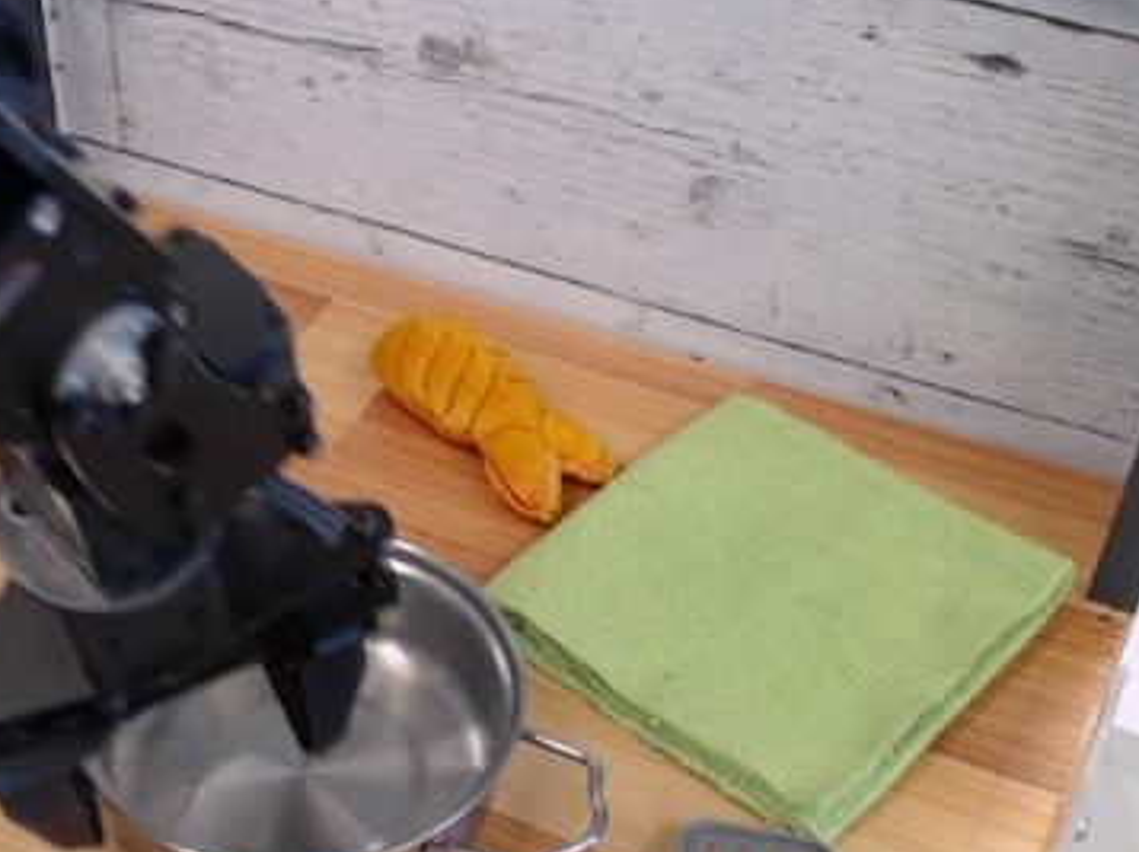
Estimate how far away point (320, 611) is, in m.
0.39
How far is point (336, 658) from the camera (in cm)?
38.6
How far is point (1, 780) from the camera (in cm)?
37.1
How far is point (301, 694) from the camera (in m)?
0.40
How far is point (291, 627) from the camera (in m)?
0.39
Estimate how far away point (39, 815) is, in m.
0.39
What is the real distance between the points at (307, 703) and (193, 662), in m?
0.04
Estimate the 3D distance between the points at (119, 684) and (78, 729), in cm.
2.8
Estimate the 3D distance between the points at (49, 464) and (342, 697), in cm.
12.6
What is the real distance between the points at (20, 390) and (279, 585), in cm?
12.4
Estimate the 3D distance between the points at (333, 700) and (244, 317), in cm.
11.9
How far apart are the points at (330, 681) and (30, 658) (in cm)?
6.3
